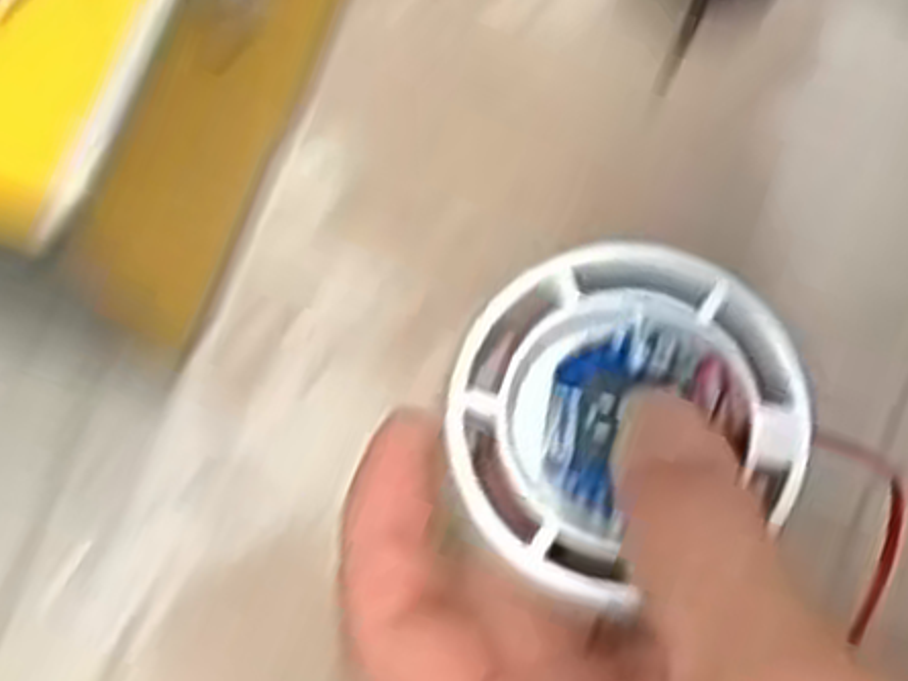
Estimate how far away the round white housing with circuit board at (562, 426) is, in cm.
24.1
